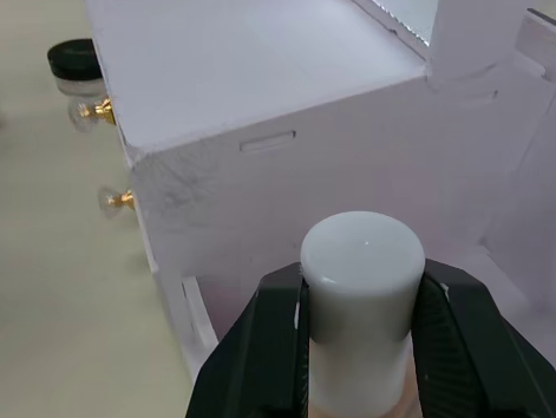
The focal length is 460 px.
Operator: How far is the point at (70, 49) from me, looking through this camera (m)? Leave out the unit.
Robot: 0.387
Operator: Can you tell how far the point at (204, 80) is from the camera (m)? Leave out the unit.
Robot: 0.178
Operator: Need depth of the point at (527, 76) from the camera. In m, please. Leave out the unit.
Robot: 0.190
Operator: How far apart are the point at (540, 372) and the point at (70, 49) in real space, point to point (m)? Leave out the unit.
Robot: 0.411
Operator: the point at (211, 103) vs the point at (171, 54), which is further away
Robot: point at (171, 54)
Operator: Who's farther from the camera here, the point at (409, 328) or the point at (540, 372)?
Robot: point at (409, 328)
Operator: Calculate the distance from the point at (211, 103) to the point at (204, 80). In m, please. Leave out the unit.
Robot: 0.017
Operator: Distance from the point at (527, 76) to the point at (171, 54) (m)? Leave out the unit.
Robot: 0.148
